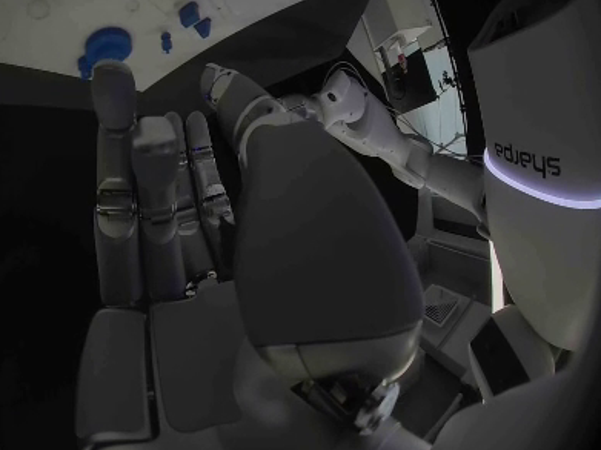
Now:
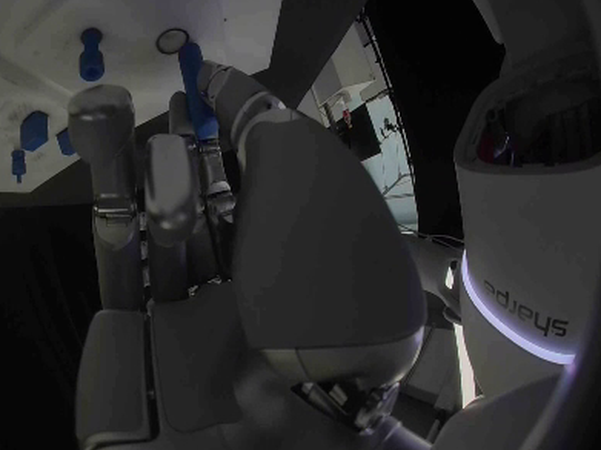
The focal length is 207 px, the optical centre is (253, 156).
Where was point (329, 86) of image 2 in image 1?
[384, 28]
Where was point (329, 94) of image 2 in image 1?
[384, 37]
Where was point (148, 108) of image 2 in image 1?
[252, 13]
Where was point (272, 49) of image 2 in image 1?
out of view
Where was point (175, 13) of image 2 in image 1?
out of view
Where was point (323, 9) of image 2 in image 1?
out of view
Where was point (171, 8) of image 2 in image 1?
out of view
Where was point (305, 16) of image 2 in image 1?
out of view
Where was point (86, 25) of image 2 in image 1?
out of view
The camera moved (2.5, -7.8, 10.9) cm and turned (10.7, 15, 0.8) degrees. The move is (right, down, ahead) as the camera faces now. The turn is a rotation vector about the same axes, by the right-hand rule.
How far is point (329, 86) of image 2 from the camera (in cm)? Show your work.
In image 1: (384, 28)
Lens distortion: too large to triangulate
Depth by eye: about 140.7 cm
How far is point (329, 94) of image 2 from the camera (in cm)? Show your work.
In image 1: (384, 37)
Lens distortion: too large to triangulate
Depth by eye: about 142.0 cm
